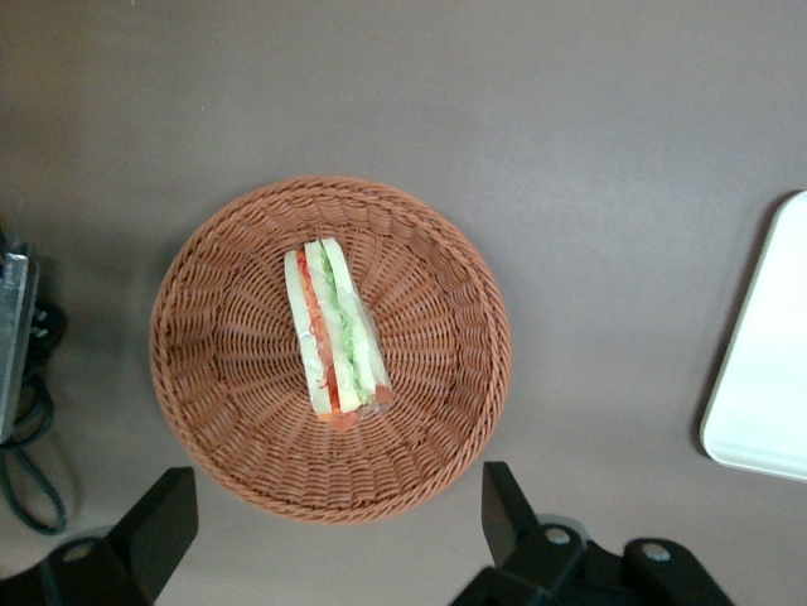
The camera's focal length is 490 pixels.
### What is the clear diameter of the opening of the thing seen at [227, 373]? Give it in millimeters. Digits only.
271

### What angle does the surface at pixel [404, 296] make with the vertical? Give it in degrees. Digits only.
87

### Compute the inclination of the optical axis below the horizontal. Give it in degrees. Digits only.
80

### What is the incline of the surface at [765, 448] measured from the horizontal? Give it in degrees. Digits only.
1

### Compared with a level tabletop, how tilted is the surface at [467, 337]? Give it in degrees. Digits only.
63

